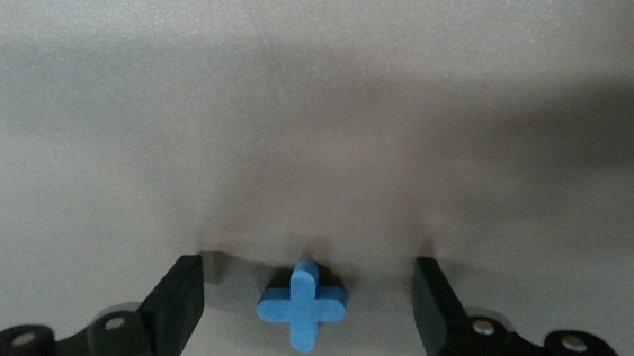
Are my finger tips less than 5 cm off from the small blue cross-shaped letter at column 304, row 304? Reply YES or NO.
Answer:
YES
